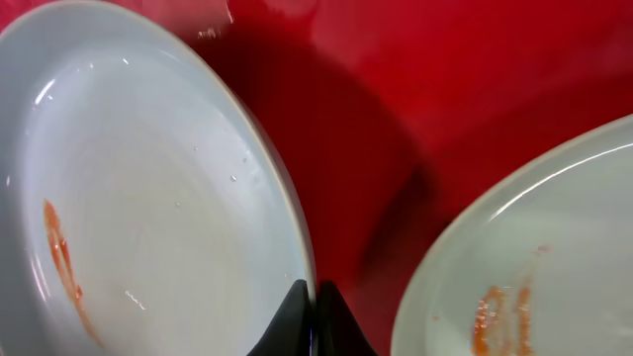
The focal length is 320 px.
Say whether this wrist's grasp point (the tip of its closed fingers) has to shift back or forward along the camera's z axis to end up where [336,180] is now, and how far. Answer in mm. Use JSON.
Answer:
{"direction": "forward", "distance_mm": 35}

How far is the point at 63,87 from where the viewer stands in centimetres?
12.1

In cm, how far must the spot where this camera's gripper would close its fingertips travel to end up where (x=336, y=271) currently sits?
4.8

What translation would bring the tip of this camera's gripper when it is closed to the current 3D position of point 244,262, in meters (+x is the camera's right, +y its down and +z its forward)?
(-0.023, -0.006, 0.015)

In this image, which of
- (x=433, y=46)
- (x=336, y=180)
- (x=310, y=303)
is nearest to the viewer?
(x=310, y=303)

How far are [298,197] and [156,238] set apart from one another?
0.056 metres

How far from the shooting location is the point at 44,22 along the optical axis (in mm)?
106

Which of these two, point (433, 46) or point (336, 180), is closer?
point (433, 46)

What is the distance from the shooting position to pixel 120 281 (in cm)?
13.3

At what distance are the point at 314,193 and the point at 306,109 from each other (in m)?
0.035

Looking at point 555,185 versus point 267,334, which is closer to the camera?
point 267,334

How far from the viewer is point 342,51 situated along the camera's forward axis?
114 millimetres

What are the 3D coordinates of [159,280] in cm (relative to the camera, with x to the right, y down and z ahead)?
(-6.0, 4.1, 12.5)

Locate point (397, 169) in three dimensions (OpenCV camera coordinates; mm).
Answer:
(31, -3, 120)

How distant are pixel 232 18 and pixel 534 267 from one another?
14.4 centimetres

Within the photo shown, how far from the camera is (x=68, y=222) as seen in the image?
0.136 meters

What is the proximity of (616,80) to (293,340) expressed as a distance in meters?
0.113

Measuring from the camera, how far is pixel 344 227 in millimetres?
134

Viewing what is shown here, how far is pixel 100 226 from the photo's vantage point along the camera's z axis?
130 millimetres

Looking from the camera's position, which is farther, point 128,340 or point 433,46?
point 128,340

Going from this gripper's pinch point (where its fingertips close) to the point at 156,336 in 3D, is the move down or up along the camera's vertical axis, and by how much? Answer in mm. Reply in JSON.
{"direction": "down", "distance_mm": 32}

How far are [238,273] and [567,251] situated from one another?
112mm

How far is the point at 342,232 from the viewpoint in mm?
135

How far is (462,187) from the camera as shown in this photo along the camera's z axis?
0.114 m

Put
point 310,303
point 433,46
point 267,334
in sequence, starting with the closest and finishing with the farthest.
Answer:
point 267,334
point 310,303
point 433,46

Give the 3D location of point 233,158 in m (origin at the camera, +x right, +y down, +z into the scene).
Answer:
(-0.025, -0.006, 0.101)

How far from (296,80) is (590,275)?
0.123m
